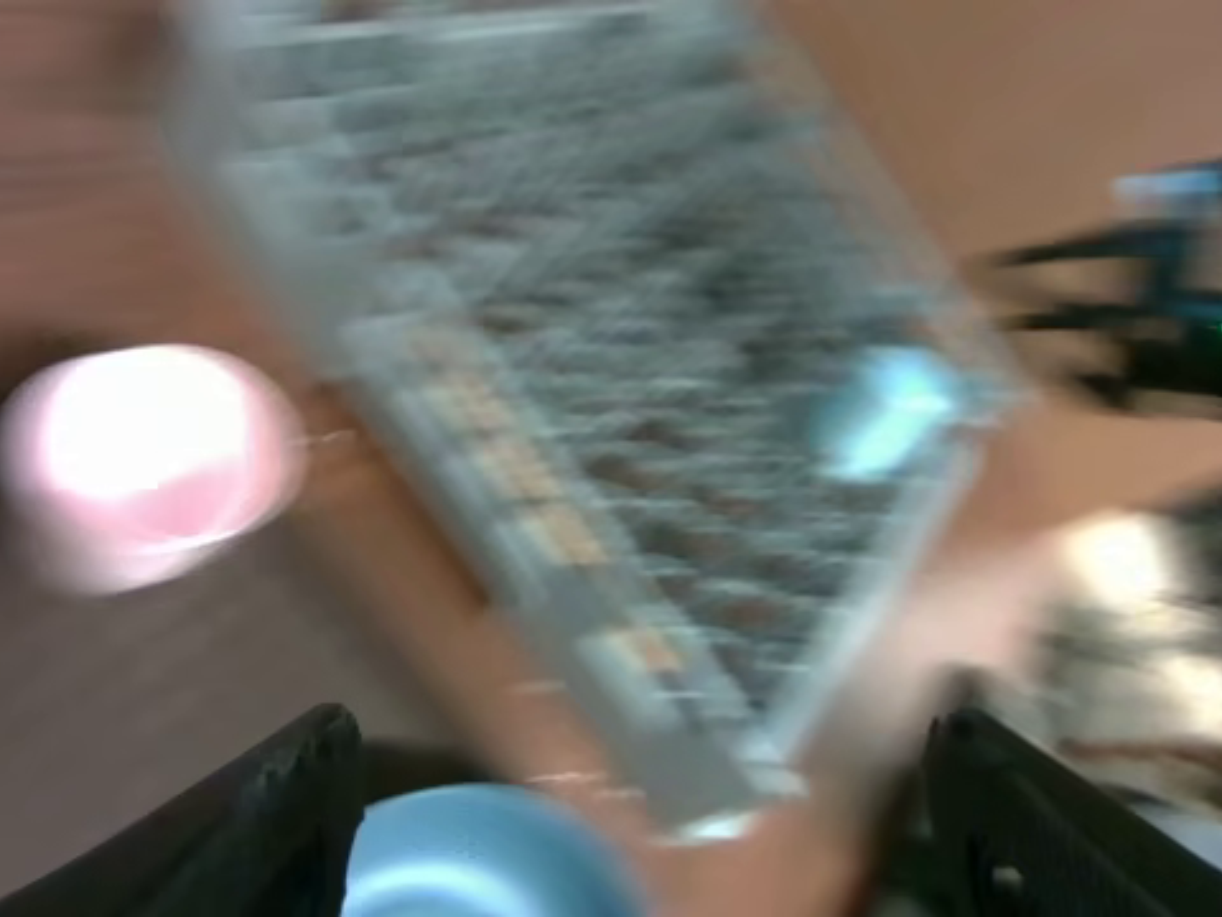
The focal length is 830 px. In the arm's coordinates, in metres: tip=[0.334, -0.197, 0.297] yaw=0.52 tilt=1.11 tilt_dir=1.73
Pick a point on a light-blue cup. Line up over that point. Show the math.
Light-blue cup: at (474, 849)
Going straight down, the gripper lands at: (176, 886)
Error right in the picture: about 0.111 m
Error up in the picture: about 0.019 m
Picture right, in the arm's axes = (cos(yaw), sin(yaw)) = (cos(0.52), sin(0.52)) = (0.868, 0.497)
Picture up, in the arm's axes = (-sin(yaw), cos(yaw)) = (-0.497, 0.868)
Move = error right * picture right + error up * picture up = 0.111 * (0.868, 0.497) + 0.019 * (-0.497, 0.868) = (0.087, 0.072) m
Goal = tip + move = (0.334, -0.197) + (0.087, 0.072) = (0.421, -0.125) m
Distance to move = sqrt(0.087^2 + 0.072^2) = 0.113 m
Lined up already (within 0.02 m)? 0.113 >= 0.02, so no
